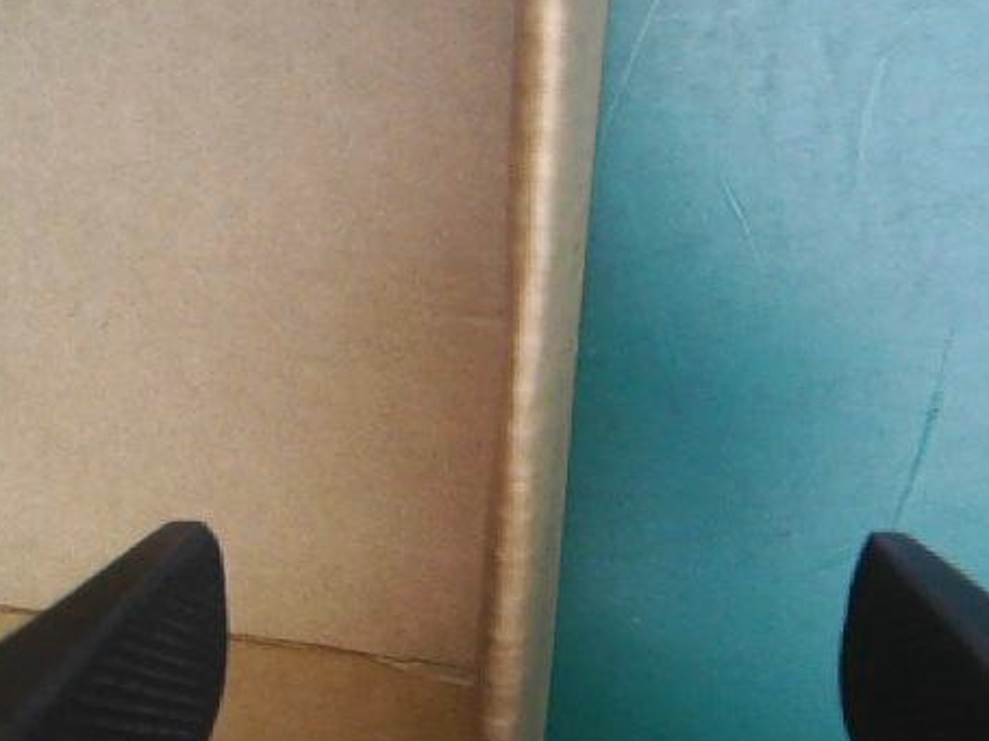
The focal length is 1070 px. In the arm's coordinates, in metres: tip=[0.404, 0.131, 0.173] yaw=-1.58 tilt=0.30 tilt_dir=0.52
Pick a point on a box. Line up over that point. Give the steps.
Box: at (214, 137)
Going straight down, the gripper lands at: (599, 439)
Gap right in the image ≈ -0.077 m
Gap up in the image ≈ 0.056 m
Image right, in the arm's axes = (cos(yaw), sin(yaw)) = (cos(-1.58), sin(-1.58)) = (-0.009, -1.000)
Image up, in the arm's axes = (-sin(yaw), cos(yaw)) = (1.000, -0.009)
Move = gap right × image right + gap up × image up = -0.077 × (-0.009, -1.000) + 0.056 × (1.000, -0.009) = (0.057, 0.076) m
New position = tip + move = (0.404, 0.131) + (0.057, 0.076) = (0.461, 0.207) m
Length of the move = √(0.057² + 0.076²) = 0.095 m
Lined up before moving (within 0.02 m)? 0.095 ≥ 0.02, so no
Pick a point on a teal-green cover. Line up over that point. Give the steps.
Teal-green cover: at (905, 246)
Going straight down, the gripper lands at: (599, 439)
Gap right in the image ≈ 0.056 m
Gap up in the image ≈ 0.040 m
Image right, in the arm's axes = (cos(yaw), sin(yaw)) = (cos(-1.58), sin(-1.58)) = (-0.009, -1.000)
Image up, in the arm's axes = (-sin(yaw), cos(yaw)) = (1.000, -0.009)
Move = gap right × image right + gap up × image up = 0.056 × (-0.009, -1.000) + 0.040 × (1.000, -0.009) = (0.039, -0.056) m
New position = tip + move = (0.404, 0.131) + (0.039, -0.056) = (0.443, 0.075) m
Length of the move = √(0.039² + (-0.056)²) = 0.068 m
Lined up before moving (within 0.02 m)? 0.068 ≥ 0.02, so no
